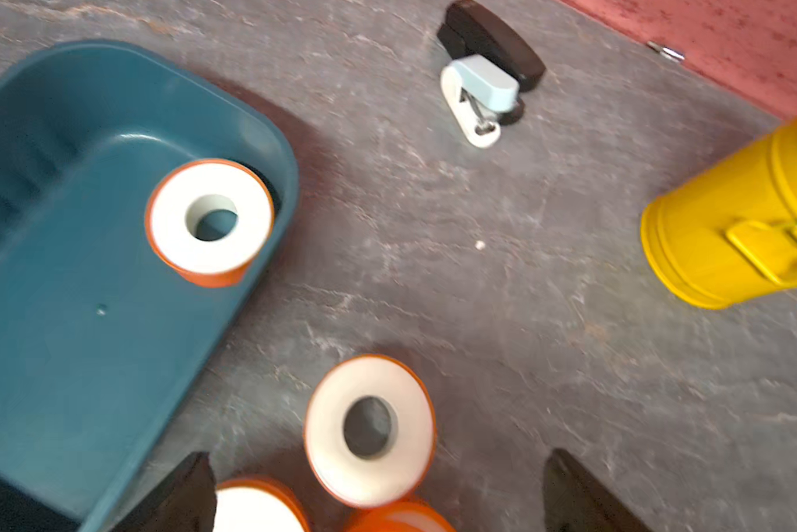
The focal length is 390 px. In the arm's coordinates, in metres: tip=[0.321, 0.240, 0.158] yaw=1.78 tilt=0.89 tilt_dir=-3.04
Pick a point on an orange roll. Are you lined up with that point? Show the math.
Orange roll: pixel (369, 430)
Going straight down, the gripper lands at: (343, 456)
Error right in the picture ≈ 0.017 m
Error up in the picture ≈ 0.013 m
Picture right, in the arm's axes = (cos(yaw), sin(yaw)) = (cos(1.78), sin(1.78)) = (-0.208, 0.978)
Picture up, in the arm's axes = (-sin(yaw), cos(yaw)) = (-0.978, -0.208)
Move = error right * picture right + error up * picture up = 0.017 * (-0.208, 0.978) + 0.013 * (-0.978, -0.208) = (-0.016, 0.014) m
Goal = tip + move = (0.321, 0.240) + (-0.016, 0.014) = (0.305, 0.254) m
Length of the move = sqrt((-0.016)^2 + 0.014^2) = 0.021 m
Lined up (within 0.02 m)? 0.021 >= 0.02, so no
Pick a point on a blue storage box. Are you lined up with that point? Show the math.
Blue storage box: pixel (2, 334)
Going straight down, the gripper lands at: (343, 456)
Error right in the picture ≈ -0.189 m
Error up in the picture ≈ 0.054 m
Picture right, in the arm's axes = (cos(yaw), sin(yaw)) = (cos(1.78), sin(1.78)) = (-0.208, 0.978)
Picture up, in the arm's axes = (-sin(yaw), cos(yaw)) = (-0.978, -0.208)
Move = error right * picture right + error up * picture up = -0.189 * (-0.208, 0.978) + 0.054 * (-0.978, -0.208) = (-0.013, -0.196) m
Goal = tip + move = (0.321, 0.240) + (-0.013, -0.196) = (0.308, 0.044) m
Length of the move = sqrt((-0.013)^2 + (-0.196)^2) = 0.196 m
Lined up (within 0.02 m)? 0.196 >= 0.02, so no
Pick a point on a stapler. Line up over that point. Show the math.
Stapler: pixel (486, 68)
Going straight down, the gripper lands at: (343, 456)
Error right in the picture ≈ 0.095 m
Error up in the picture ≈ 0.247 m
Picture right, in the arm's axes = (cos(yaw), sin(yaw)) = (cos(1.78), sin(1.78)) = (-0.208, 0.978)
Picture up, in the arm's axes = (-sin(yaw), cos(yaw)) = (-0.978, -0.208)
Move = error right * picture right + error up * picture up = 0.095 * (-0.208, 0.978) + 0.247 * (-0.978, -0.208) = (-0.261, 0.042) m
Goal = tip + move = (0.321, 0.240) + (-0.261, 0.042) = (0.060, 0.282) m
Length of the move = sqrt((-0.261)^2 + 0.042^2) = 0.264 m
Lined up before moving (within 0.02 m)? 0.264 >= 0.02, so no
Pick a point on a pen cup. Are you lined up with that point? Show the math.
Pen cup: pixel (747, 214)
Going straight down, the gripper lands at: (343, 456)
Error right in the picture ≈ 0.235 m
Error up in the picture ≈ 0.127 m
Picture right, in the arm's axes = (cos(yaw), sin(yaw)) = (cos(1.78), sin(1.78)) = (-0.208, 0.978)
Picture up, in the arm's axes = (-sin(yaw), cos(yaw)) = (-0.978, -0.208)
Move = error right * picture right + error up * picture up = 0.235 * (-0.208, 0.978) + 0.127 * (-0.978, -0.208) = (-0.173, 0.203) m
Goal = tip + move = (0.321, 0.240) + (-0.173, 0.203) = (0.148, 0.443) m
Length of the move = sqrt((-0.173)^2 + 0.203^2) = 0.267 m
Lined up (within 0.02 m)? 0.267 >= 0.02, so no
